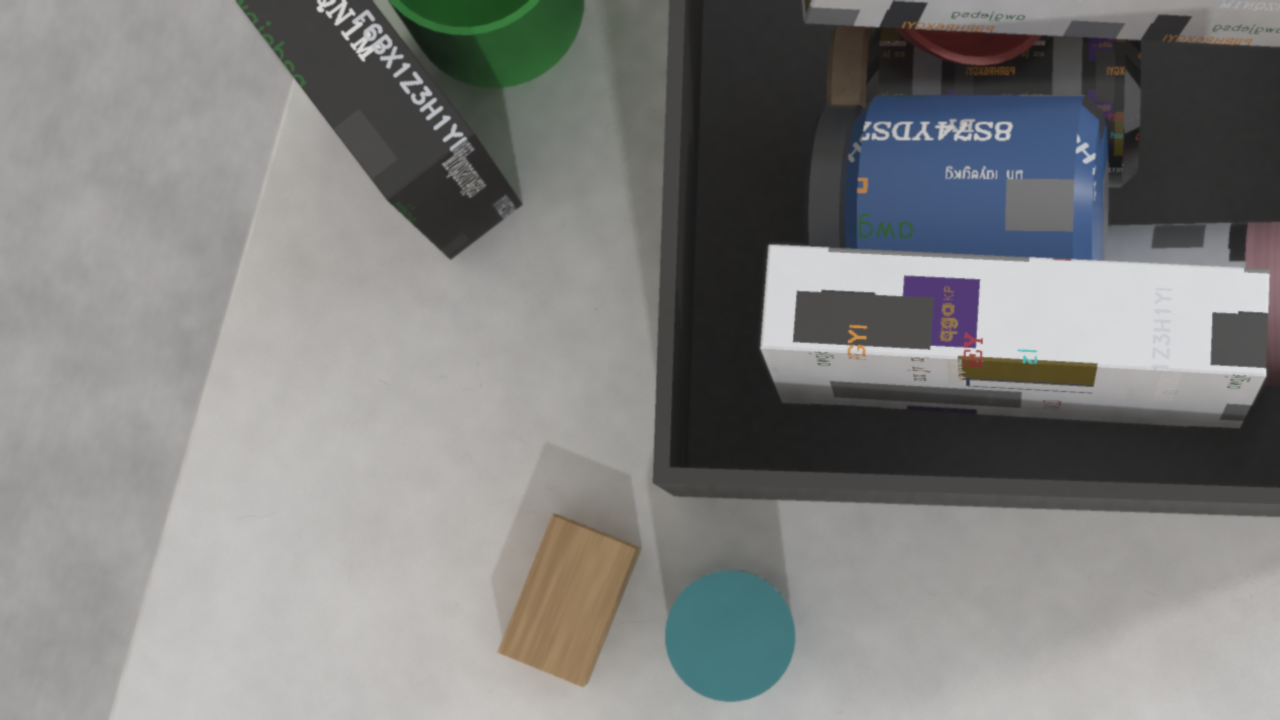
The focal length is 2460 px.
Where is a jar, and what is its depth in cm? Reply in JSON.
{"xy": [961, 176], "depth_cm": 86.2}
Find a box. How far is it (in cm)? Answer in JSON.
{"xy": [1016, 335], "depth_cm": 79.2}
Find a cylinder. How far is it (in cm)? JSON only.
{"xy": [730, 635], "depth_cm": 97.3}
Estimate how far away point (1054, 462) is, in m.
1.035
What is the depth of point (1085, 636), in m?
1.032
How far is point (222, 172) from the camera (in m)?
1.951
